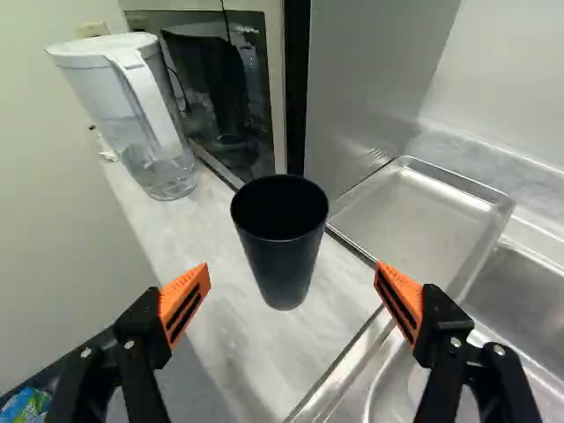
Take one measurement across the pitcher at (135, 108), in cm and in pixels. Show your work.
True span ≈ 12.4 cm
Edges: (100, 132), (168, 87)
Span in the image = √((168 - 100)² + (132 - 87)²) = 82 px
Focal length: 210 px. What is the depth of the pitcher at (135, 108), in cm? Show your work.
Distance = focal length · true span / span in the image = 210 · 12.4 / 82 = 31.8 cm
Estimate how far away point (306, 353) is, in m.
0.25
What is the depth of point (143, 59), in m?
0.27
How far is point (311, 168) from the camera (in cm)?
28.0
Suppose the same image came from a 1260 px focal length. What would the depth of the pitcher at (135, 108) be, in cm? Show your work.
Distance = focal length · true span / span in the image = 1260 · 12.4 / 82 = 190.5 cm
